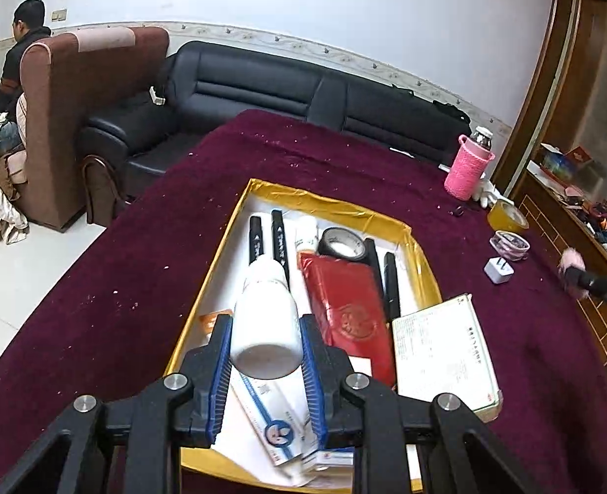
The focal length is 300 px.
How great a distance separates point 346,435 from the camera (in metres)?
0.065

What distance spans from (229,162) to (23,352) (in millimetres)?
398

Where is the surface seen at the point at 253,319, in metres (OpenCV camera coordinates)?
(-0.017, 0.025, 0.103)

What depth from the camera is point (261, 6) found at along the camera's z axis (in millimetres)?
1333

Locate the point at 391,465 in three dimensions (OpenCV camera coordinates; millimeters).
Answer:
(20, 45, 49)

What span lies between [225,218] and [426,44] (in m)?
1.797

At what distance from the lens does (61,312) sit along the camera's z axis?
0.609 feet

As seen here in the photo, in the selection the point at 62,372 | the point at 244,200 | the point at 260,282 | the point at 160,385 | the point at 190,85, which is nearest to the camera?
the point at 160,385

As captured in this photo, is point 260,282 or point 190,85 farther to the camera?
point 190,85

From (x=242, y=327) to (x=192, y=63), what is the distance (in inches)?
66.32

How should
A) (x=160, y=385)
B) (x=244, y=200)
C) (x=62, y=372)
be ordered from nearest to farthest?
(x=160, y=385)
(x=62, y=372)
(x=244, y=200)

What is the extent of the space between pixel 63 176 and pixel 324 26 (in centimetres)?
159.1

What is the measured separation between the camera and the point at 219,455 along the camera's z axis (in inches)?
5.52

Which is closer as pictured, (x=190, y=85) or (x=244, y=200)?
(x=244, y=200)

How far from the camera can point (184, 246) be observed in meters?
0.295

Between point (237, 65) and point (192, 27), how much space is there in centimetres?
49.6

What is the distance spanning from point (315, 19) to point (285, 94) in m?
0.546

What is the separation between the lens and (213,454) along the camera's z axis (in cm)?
13.8

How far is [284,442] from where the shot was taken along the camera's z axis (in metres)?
0.163

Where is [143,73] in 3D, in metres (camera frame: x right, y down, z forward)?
(-0.844, -0.956, 1.284)

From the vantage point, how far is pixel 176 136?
4.419ft

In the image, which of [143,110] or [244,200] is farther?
[143,110]

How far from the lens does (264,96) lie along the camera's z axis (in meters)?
1.426
